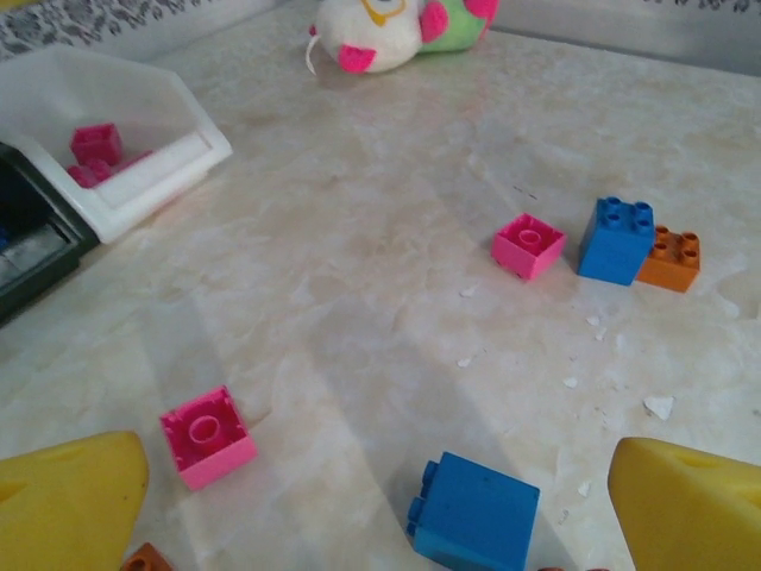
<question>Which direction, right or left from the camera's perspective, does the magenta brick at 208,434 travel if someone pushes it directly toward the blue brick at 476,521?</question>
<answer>Right.</answer>
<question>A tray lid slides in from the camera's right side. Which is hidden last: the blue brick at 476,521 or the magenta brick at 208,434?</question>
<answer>The magenta brick.</answer>
